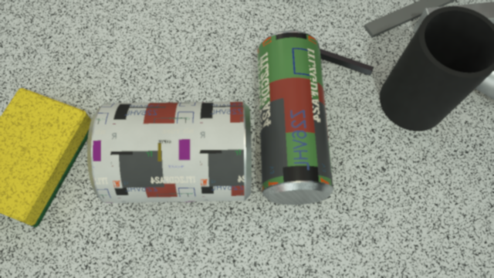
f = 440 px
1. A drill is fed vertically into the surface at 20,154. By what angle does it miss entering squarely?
0 degrees
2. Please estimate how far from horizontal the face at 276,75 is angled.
32 degrees
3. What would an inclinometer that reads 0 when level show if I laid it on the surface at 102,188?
61 degrees
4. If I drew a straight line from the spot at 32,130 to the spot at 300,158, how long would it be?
20.9 cm
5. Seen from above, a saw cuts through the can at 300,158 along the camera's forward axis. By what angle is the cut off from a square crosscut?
89 degrees
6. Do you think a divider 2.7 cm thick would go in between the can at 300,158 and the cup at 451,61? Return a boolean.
true
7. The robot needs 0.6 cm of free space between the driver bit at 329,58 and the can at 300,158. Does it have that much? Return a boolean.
true
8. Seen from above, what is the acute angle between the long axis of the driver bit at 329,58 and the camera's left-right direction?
22 degrees
